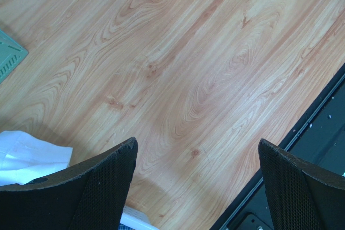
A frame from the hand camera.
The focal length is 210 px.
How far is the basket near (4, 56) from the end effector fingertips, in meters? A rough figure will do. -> The gap is 0.36 meters.
